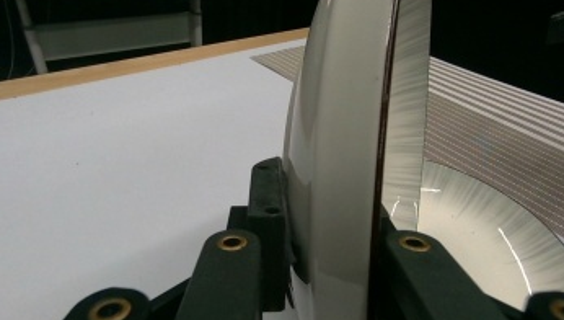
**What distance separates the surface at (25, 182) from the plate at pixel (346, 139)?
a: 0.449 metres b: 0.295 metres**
b

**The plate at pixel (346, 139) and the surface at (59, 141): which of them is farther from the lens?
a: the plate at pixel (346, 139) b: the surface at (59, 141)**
b

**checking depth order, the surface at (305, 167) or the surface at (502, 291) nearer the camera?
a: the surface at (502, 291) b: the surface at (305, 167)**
b

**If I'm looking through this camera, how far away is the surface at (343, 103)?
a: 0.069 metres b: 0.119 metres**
a

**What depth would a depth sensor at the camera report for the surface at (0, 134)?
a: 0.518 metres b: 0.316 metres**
b

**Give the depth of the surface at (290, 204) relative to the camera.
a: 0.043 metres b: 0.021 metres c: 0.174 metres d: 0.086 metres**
d

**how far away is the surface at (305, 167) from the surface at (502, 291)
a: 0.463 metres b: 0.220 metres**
b

